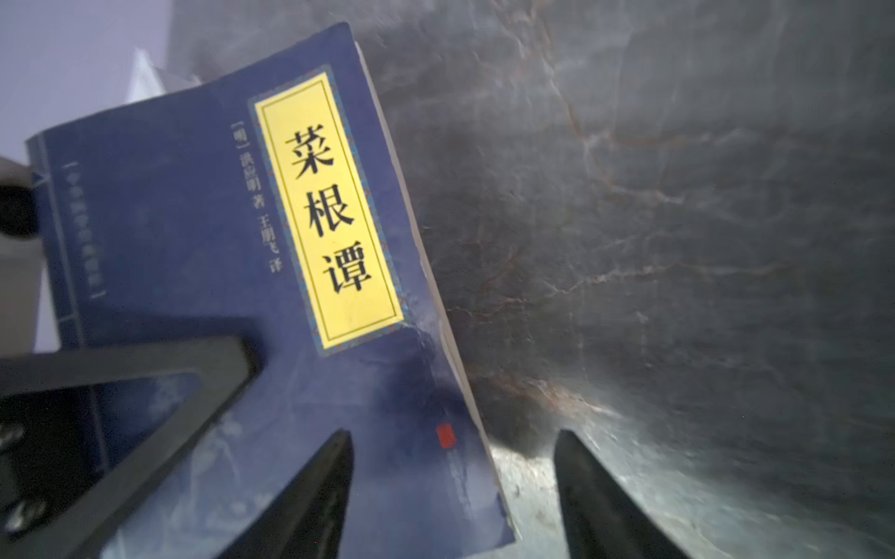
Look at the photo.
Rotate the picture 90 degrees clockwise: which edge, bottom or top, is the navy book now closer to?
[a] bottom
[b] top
b
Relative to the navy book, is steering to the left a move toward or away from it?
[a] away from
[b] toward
b
